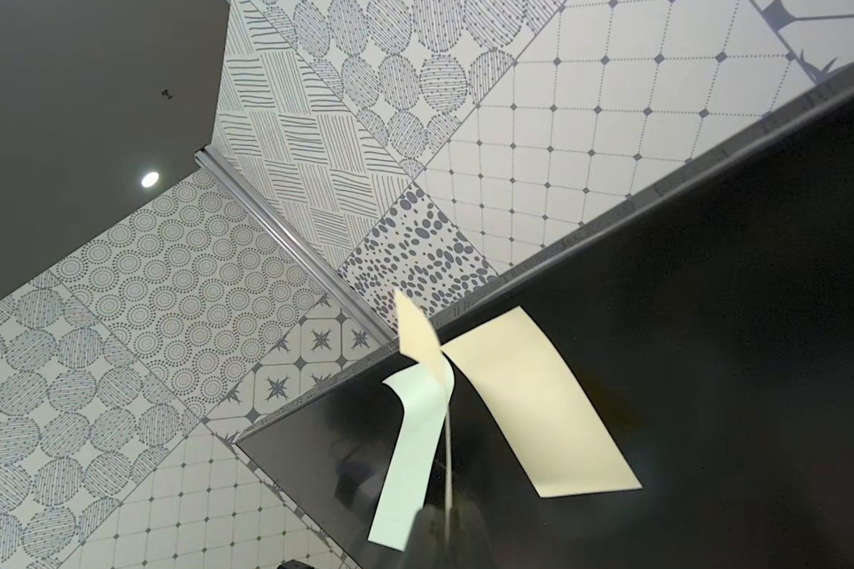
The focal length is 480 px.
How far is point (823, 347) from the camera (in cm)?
12.6
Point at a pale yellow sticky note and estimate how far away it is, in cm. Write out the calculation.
Position in the image: (559, 438)
Edges: (482, 324), (595, 492)
Apparent size = √((595 - 482)² + (492 - 324)²) = 202 px
Actual size ≈ 7.7 cm
Depth = focal length · actual size / apparent size = 480 · 7.7 / 202 = 18.3 cm
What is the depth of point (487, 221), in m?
0.64
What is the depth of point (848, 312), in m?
0.12
